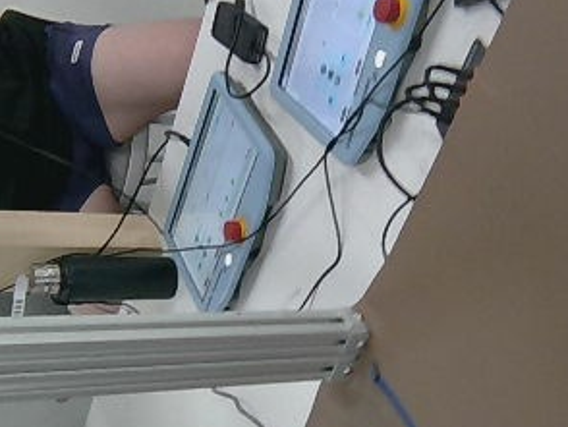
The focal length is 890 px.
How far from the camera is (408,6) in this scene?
2.921 feet

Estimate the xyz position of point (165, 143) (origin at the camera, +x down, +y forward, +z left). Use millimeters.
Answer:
(-116, 1509, 200)

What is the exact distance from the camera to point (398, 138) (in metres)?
0.937

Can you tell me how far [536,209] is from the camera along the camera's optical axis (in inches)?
25.26

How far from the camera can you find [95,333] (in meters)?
0.665

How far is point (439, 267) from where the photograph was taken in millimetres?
727

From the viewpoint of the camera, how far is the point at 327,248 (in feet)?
3.475

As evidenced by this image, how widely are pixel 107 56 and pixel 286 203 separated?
0.604 metres

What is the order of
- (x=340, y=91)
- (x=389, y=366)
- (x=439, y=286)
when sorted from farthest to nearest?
(x=340, y=91) → (x=389, y=366) → (x=439, y=286)

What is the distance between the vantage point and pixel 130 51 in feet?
5.114

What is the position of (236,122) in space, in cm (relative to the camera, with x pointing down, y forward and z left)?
(-12.1, 120.0, 6.3)

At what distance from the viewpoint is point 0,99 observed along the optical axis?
1.628 metres

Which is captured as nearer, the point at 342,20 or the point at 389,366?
the point at 389,366

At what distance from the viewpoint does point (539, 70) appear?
0.644m

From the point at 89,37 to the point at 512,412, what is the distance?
1.195 meters

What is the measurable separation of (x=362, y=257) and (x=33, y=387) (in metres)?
0.438

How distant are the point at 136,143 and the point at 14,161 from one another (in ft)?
0.746

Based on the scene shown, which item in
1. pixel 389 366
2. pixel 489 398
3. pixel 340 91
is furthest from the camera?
pixel 340 91

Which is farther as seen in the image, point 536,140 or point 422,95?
point 422,95

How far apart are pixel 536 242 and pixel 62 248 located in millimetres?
928

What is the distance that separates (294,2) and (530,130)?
0.493 meters

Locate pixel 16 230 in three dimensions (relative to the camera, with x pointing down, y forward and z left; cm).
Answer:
(2.7, 137.5, 41.2)
